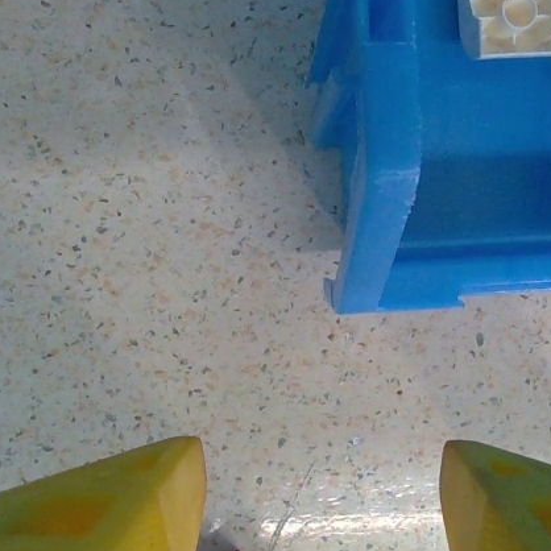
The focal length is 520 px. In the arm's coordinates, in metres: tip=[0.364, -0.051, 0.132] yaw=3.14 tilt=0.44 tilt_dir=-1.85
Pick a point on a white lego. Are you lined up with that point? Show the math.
White lego: pixel (509, 1)
Where the gripper would land: (286, 347)
Gap right in the picture ~ 0.080 m
Gap up in the picture ~ 0.131 m
Picture right, in the arm's axes = (cos(yaw), sin(yaw)) = (cos(3.14), sin(3.14)) = (-1.000, 0.002)
Picture up, in the arm's axes = (-sin(yaw), cos(yaw)) = (-0.002, -1.000)
Move = gap right * picture right + gap up * picture up = 0.080 * (-1.000, 0.002) + 0.131 * (-0.002, -1.000) = (-0.080, -0.131) m
Goal = tip + move = (0.364, -0.051) + (-0.080, -0.131) = (0.284, -0.182) m
Distance to move = sqrt((-0.080)**2 + (-0.131)**2) = 0.153 m
Lined up (within 0.02 m)? 0.153 >= 0.02, so no
